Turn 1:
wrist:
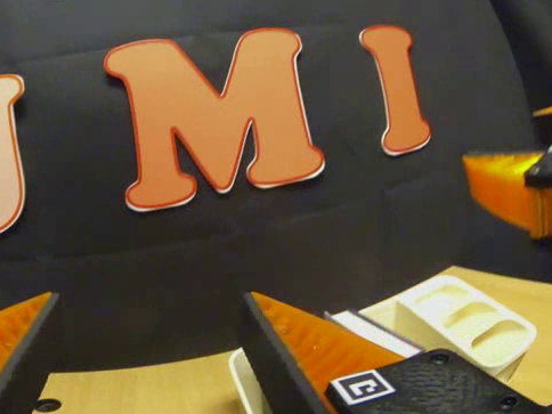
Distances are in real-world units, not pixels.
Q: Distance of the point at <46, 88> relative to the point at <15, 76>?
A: About 53 mm
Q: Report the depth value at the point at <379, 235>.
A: About 719 mm
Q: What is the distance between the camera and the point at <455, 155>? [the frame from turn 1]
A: About 688 mm
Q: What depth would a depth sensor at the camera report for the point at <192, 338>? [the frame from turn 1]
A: About 617 mm
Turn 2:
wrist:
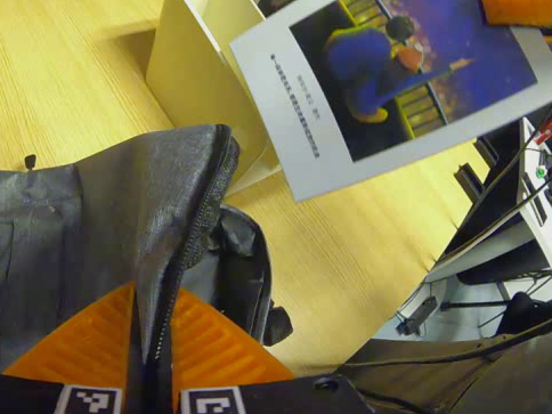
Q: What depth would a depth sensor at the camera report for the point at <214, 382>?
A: About 81 mm
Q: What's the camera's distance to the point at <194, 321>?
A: About 110 mm
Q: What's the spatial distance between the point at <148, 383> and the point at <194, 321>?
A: About 33 mm
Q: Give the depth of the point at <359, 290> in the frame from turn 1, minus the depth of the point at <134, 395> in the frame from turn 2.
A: 654 mm
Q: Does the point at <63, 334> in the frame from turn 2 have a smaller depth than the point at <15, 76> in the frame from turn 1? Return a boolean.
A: True
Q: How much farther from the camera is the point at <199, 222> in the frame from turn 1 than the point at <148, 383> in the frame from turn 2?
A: 477 mm
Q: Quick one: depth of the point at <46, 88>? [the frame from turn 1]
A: About 416 mm
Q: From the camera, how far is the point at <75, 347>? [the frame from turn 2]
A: About 82 mm
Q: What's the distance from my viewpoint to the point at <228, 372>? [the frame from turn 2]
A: About 86 mm
